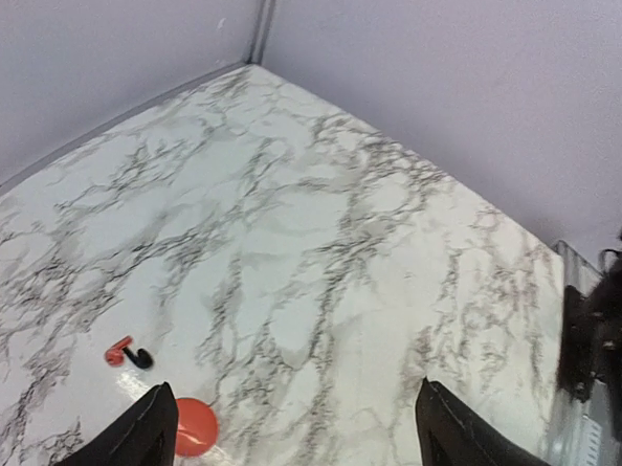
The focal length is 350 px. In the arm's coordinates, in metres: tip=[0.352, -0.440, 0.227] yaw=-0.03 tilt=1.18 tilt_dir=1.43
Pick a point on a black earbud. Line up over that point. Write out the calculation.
Black earbud: pixel (143, 360)
Spot straight below the gripper: (232, 454)
Error right in the picture ≈ -0.082 m
Error up in the picture ≈ 0.071 m
Picture right, in the arm's axes = (cos(yaw), sin(yaw)) = (cos(-0.03), sin(-0.03)) = (1.000, -0.030)
Picture up, in the arm's axes = (-sin(yaw), cos(yaw)) = (0.030, 1.000)
Move = error right × picture right + error up × picture up = -0.082 × (1.000, -0.030) + 0.071 × (0.030, 1.000) = (-0.080, 0.073) m
Target = tip + move = (0.352, -0.440) + (-0.080, 0.073) = (0.272, -0.367) m
Distance to move = √((-0.080)² + 0.073²) = 0.108 m
Lined up before the move (within 0.02 m)? 0.108 ≥ 0.02, so no
